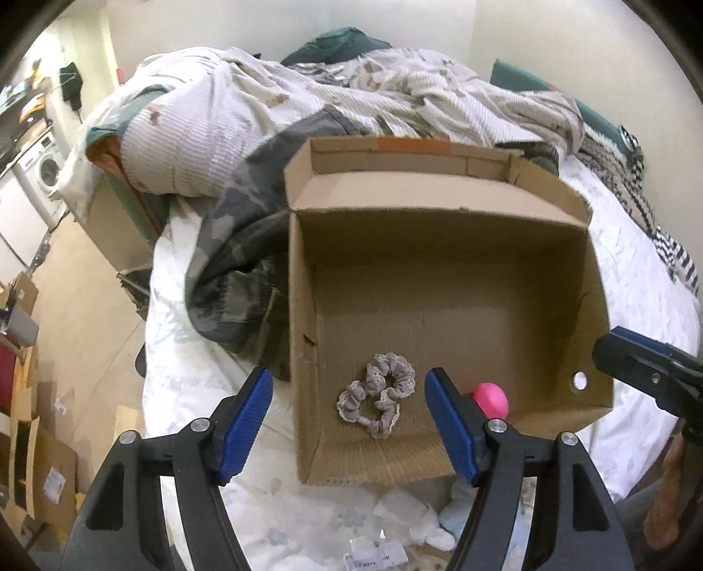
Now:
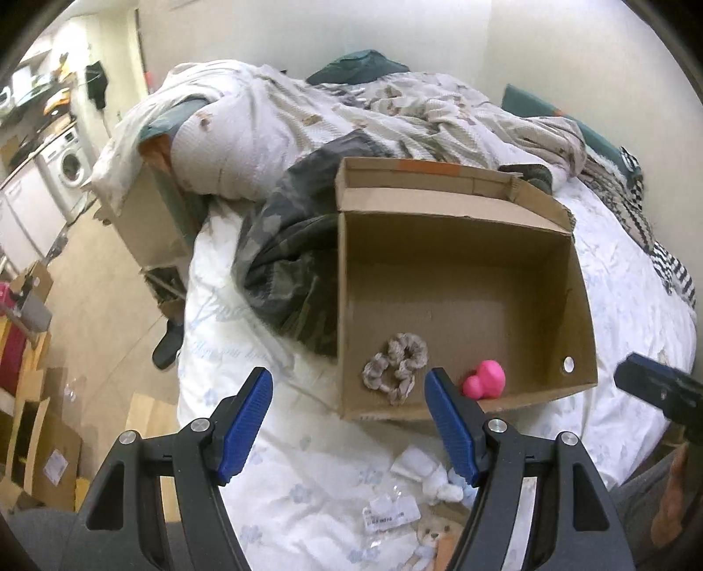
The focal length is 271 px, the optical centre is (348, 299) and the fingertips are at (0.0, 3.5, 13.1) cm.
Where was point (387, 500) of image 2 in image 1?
[370, 545]
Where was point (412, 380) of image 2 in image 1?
[396, 411]
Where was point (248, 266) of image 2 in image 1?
[194, 283]
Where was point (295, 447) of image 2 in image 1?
[264, 491]
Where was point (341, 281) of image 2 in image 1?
[292, 301]
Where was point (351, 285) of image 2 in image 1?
[317, 296]
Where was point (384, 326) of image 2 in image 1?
[363, 342]
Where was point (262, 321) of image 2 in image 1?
[220, 344]
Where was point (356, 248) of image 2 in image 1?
[321, 251]
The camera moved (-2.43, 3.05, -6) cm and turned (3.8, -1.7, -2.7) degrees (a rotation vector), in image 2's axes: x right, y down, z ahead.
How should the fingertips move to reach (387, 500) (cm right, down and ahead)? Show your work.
In image 1: (370, 545)
Lens distortion: too large to triangulate
Estimated depth ≈ 21.3 cm
Right of the camera ≈ 3.8 cm
Down from the camera ≈ 20.1 cm
Offset = (right, down, depth) - fingertips = (3.8, 20.1, 21.3) - (0.0, 3.5, 13.1) = (3.8, 16.6, 8.2) cm
Would the fingertips close on that exact spot? no
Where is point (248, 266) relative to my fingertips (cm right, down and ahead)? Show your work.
In image 1: (194, 283)
Lens distortion: too large to triangulate
Estimated depth ≈ 28.5 cm
Right of the camera ≈ -11.1 cm
Down from the camera ≈ -3.6 cm
Offset = (right, down, depth) - fingertips = (-11.1, -3.6, 28.5) - (0.0, 3.5, 13.1) = (-11.1, -7.1, 15.4) cm
Would the fingertips close on that exact spot? no
